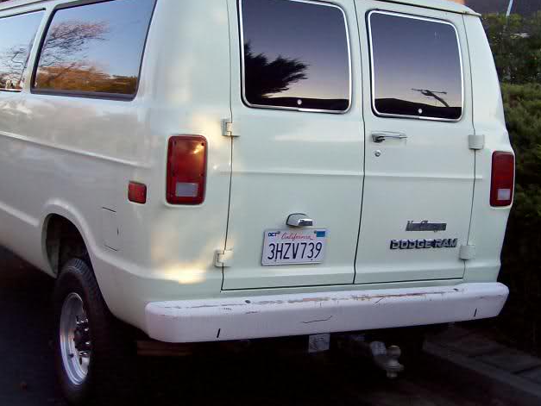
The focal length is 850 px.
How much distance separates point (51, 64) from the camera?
491cm

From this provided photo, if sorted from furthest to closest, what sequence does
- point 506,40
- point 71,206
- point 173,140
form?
point 506,40 → point 71,206 → point 173,140

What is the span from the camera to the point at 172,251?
3731 mm

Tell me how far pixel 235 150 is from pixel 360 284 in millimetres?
991

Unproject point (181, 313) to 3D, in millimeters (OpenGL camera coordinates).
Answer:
(-382, -474, -3663)

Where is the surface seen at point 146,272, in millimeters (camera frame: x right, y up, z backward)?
(-548, -307, -3748)

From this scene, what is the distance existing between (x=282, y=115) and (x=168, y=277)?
36.0 inches

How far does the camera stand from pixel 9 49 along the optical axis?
5.65 meters

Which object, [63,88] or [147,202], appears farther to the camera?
[63,88]

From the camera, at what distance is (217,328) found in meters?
3.73

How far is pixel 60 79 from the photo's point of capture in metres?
4.76

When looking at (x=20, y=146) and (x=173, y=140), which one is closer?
(x=173, y=140)

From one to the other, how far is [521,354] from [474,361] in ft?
1.20

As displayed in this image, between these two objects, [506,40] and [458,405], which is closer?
[458,405]

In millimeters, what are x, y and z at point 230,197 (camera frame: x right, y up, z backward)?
(-178, 24, -3814)

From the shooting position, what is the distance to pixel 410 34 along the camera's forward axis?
4471mm

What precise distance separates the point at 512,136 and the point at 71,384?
3.72m

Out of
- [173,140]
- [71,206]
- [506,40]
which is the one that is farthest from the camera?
[506,40]

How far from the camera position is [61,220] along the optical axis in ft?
15.5

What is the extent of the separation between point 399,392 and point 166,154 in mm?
2355

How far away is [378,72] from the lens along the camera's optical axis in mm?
4285

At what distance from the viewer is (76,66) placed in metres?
4.62

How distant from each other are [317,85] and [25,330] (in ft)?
10.1
